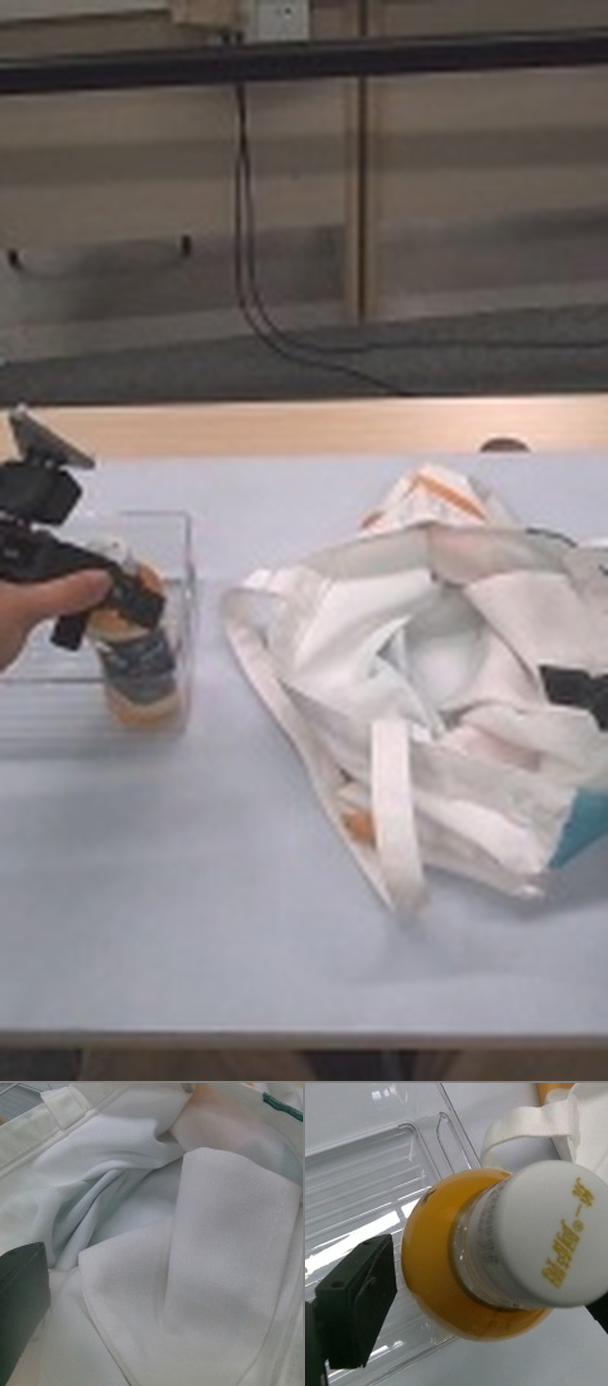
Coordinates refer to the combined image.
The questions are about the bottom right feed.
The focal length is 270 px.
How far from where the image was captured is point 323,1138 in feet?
0.70

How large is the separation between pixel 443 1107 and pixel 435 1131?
0.080ft

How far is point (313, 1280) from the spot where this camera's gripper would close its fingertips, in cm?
14.4

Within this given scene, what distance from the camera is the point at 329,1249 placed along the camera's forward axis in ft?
0.66

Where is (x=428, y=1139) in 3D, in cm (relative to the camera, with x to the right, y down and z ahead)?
(-2.4, -8.1, 23.1)

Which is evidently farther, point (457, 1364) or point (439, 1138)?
point (439, 1138)

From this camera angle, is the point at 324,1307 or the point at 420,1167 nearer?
the point at 324,1307

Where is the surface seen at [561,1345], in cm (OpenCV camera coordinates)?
(9.0, 9.4, 23.1)

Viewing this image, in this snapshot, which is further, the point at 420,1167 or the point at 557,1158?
the point at 557,1158

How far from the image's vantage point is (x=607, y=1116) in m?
0.21

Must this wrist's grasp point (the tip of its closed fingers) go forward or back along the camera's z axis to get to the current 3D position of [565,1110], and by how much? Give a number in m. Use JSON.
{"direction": "forward", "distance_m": 0.065}

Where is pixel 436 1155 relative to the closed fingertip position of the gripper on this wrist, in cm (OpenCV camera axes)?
(-2.8, -7.3, 11.8)

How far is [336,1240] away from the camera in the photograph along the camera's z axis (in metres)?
0.20

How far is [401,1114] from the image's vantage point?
0.23m

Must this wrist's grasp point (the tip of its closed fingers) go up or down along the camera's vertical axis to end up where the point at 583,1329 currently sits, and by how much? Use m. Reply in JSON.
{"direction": "down", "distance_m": 0.077}

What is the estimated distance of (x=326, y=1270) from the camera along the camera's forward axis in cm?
19.9

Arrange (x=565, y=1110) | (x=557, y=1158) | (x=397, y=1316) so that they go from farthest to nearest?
1. (x=557, y=1158)
2. (x=397, y=1316)
3. (x=565, y=1110)

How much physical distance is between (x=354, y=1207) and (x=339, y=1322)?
0.520 feet

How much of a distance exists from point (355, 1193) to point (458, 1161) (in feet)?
0.29

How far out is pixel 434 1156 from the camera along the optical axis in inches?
9.04

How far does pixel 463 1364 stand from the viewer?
21.1cm

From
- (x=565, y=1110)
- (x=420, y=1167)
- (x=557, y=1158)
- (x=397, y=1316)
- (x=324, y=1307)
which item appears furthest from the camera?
(x=557, y=1158)

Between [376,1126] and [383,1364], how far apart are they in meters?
0.18

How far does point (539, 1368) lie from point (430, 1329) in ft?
0.32

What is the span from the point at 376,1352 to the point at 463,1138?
18.6 cm

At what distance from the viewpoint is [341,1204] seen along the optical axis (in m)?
0.21

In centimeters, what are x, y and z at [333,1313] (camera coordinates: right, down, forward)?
(-3.0, 1.9, 6.6)
